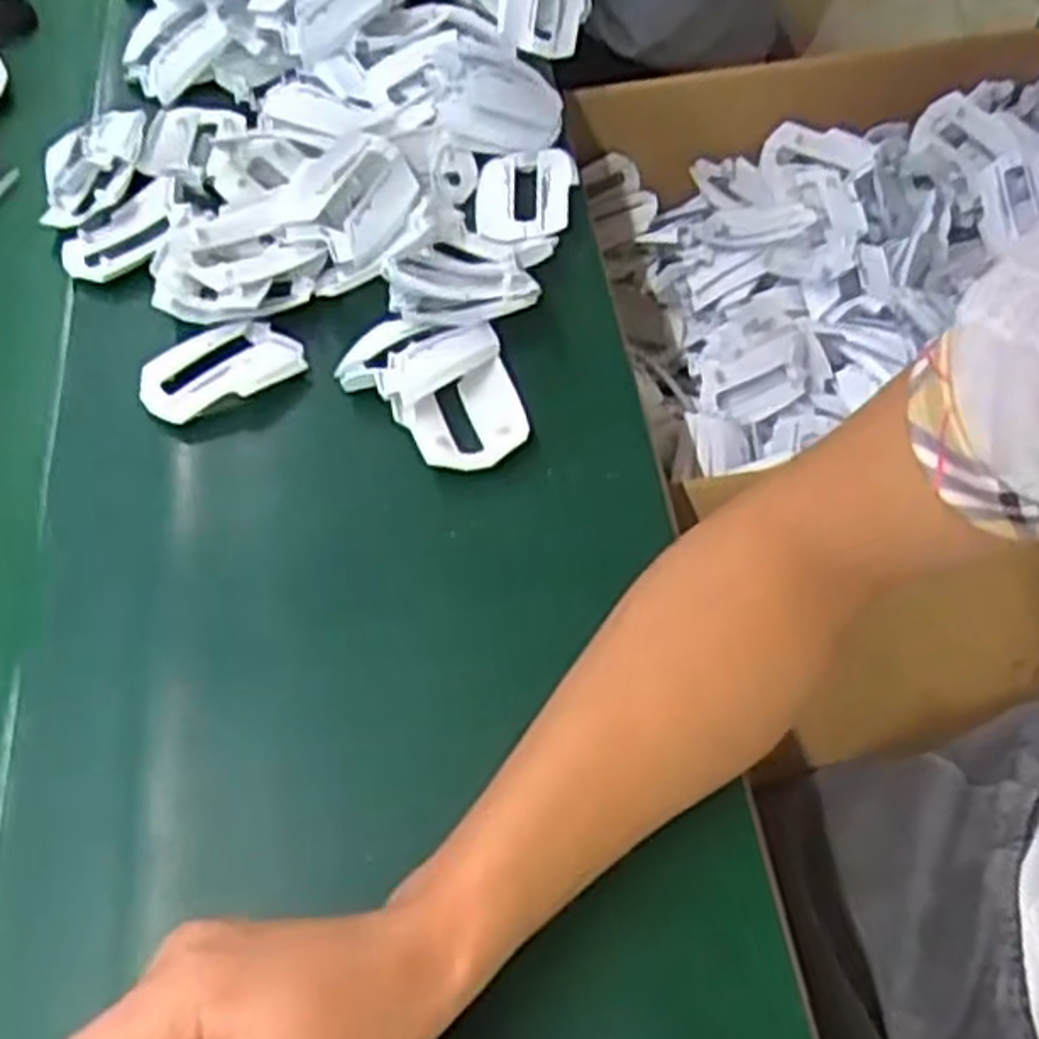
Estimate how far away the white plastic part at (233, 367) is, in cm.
58.4
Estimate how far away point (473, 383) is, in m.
0.55
